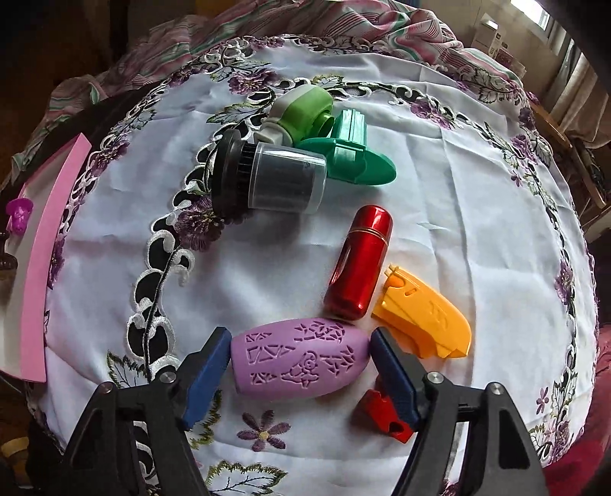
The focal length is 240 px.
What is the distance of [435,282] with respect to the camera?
144 mm

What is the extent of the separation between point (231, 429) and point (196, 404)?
6.2 cm

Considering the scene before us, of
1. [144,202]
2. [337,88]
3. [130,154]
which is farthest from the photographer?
[337,88]

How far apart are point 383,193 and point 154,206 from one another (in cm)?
18.4

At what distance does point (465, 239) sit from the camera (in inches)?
6.15

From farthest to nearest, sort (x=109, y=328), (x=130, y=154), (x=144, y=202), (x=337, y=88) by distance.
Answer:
(x=337, y=88)
(x=130, y=154)
(x=144, y=202)
(x=109, y=328)

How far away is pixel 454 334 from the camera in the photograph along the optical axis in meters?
0.108

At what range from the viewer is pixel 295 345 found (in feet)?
0.345

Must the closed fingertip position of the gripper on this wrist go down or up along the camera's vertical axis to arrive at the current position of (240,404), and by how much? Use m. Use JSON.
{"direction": "down", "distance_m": 0.042}

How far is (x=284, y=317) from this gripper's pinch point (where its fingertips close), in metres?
0.014

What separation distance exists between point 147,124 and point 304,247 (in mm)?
253

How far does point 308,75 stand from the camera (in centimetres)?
23.1

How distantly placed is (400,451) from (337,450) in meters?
0.042

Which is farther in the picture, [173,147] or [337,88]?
[337,88]

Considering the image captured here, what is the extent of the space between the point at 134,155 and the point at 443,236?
11.95 inches

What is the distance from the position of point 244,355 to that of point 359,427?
7.9cm

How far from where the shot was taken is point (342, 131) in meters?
0.149

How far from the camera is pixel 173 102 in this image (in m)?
0.217

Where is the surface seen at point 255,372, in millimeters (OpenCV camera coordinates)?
(-21, 49, 99)

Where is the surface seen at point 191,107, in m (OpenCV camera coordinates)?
(-0.129, -0.188, 0.208)

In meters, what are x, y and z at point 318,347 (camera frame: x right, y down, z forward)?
(0.009, 0.038, 0.105)

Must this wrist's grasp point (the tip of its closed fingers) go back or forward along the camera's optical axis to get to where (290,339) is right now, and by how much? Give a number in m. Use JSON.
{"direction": "back", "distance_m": 0.022}

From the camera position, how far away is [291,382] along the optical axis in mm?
99

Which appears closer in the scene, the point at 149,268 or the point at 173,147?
the point at 149,268

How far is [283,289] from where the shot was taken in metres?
0.141

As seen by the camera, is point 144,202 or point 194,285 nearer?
point 194,285

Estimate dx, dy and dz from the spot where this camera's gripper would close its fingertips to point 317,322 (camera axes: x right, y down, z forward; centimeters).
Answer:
(0.7, -0.8, -1.3)
